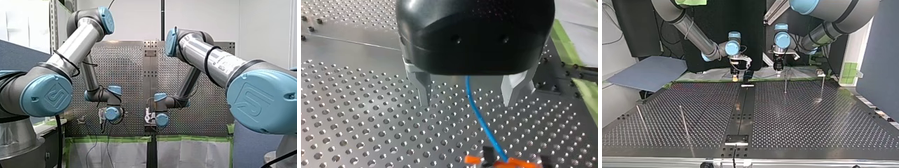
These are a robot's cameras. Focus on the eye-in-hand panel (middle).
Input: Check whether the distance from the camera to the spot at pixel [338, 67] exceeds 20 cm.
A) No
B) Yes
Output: B
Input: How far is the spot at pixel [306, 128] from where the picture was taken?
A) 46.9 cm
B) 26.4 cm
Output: B
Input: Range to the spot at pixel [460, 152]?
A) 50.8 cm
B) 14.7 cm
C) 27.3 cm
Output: C
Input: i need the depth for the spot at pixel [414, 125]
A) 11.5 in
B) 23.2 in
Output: A
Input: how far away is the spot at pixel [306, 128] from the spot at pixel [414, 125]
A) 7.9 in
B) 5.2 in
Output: B
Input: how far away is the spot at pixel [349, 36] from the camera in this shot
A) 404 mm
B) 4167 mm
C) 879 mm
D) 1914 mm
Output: A
